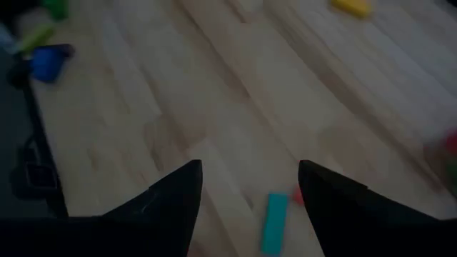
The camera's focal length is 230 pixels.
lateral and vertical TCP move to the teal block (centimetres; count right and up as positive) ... 4.5, -16.3
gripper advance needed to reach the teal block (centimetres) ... 14.4
